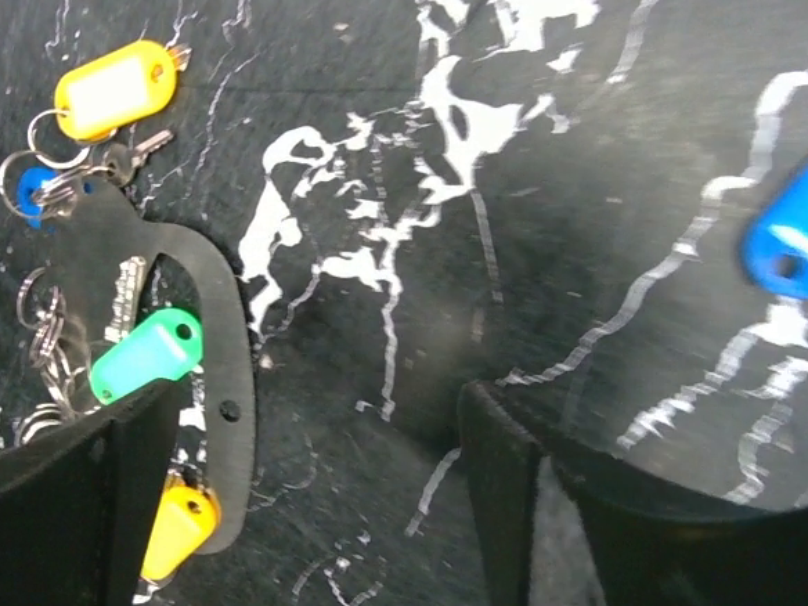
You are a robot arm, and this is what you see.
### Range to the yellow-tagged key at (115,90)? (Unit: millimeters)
~191 mm.

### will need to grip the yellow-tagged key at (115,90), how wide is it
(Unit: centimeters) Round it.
~2 cm.

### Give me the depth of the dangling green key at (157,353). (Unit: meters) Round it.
~0.20 m.

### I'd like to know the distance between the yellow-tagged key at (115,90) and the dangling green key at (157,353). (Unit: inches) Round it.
~3 in.

